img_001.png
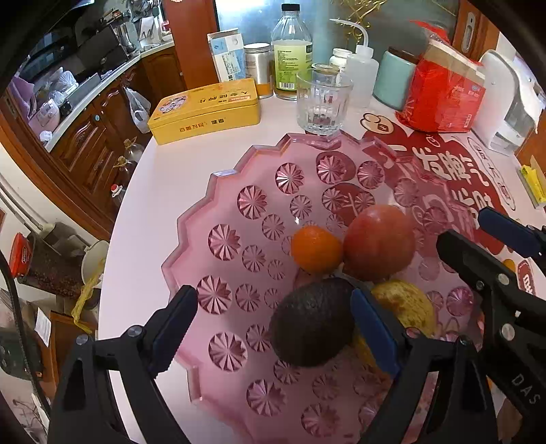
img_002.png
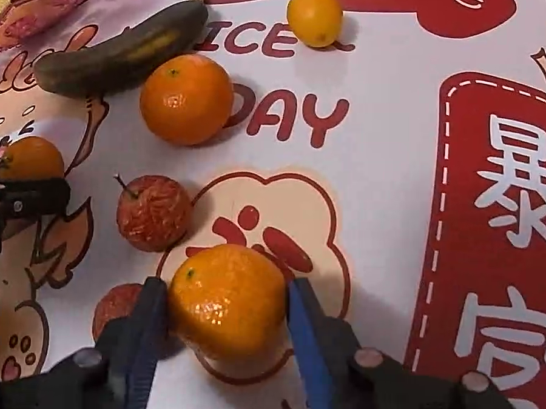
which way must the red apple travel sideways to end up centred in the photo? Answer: right
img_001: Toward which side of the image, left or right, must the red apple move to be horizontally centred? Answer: left
